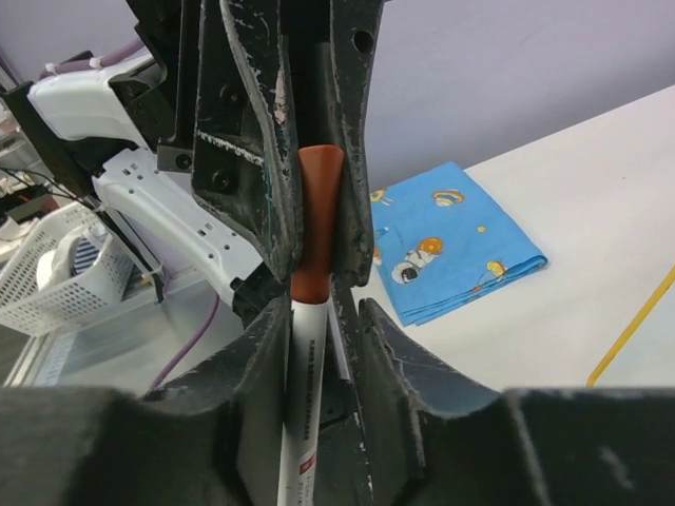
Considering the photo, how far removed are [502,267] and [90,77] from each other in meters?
0.460

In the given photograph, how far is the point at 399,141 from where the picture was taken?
2.467 feet

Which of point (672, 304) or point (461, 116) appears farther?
point (461, 116)

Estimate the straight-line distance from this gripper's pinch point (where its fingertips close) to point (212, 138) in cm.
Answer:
6.8

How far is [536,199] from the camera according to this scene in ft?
2.048

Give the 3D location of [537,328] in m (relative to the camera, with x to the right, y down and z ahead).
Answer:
(0.207, 0.078, 0.474)

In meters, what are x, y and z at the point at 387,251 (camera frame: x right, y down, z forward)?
(0.070, -0.002, 0.644)

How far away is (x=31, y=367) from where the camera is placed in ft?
2.508

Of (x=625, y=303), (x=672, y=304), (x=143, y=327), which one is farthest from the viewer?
(x=143, y=327)

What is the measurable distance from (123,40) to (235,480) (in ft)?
2.320

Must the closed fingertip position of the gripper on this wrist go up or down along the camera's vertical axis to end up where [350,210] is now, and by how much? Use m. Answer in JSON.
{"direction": "up", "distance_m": 0.028}

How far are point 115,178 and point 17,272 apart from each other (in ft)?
1.802

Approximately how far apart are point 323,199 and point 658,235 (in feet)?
1.723

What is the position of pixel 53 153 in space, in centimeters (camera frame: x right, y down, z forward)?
(-28.2, -9.9, 44.4)

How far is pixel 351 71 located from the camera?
0.139 m

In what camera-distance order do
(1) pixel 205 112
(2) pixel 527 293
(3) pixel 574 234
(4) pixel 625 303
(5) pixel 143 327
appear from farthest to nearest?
1. (5) pixel 143 327
2. (3) pixel 574 234
3. (2) pixel 527 293
4. (4) pixel 625 303
5. (1) pixel 205 112

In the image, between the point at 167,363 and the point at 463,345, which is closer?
the point at 463,345

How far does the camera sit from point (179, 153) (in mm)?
174

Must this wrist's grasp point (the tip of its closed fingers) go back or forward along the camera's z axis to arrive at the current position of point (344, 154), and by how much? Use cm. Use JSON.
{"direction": "back", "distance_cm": 2.6}

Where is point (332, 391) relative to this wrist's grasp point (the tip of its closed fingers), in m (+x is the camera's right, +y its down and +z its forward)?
(-0.001, 0.133, 0.345)

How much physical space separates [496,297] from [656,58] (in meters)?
0.534

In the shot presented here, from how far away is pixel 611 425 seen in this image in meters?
0.033

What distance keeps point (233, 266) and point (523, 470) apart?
17.39 inches

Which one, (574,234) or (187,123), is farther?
(574,234)

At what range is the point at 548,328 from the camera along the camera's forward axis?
1.539ft

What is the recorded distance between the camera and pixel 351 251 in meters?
0.117

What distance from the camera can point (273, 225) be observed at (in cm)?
12.3
